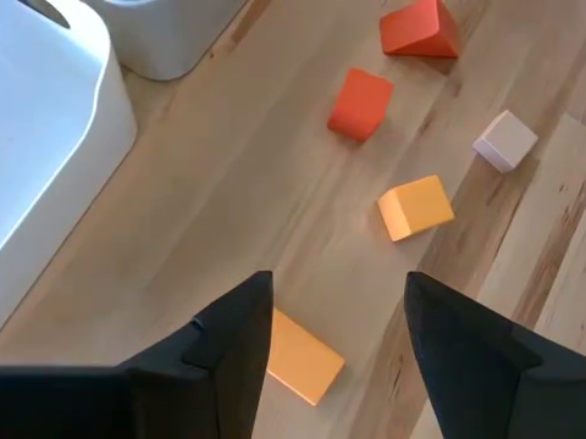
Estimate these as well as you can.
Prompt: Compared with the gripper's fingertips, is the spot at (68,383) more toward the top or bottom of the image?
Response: bottom

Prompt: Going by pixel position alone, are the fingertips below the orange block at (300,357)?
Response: no

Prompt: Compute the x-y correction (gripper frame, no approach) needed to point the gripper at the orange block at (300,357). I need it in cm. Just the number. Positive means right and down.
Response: -1.5, 9.0

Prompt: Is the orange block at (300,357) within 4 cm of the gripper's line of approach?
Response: no

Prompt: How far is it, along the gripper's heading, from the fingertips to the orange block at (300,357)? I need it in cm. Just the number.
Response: 8.5

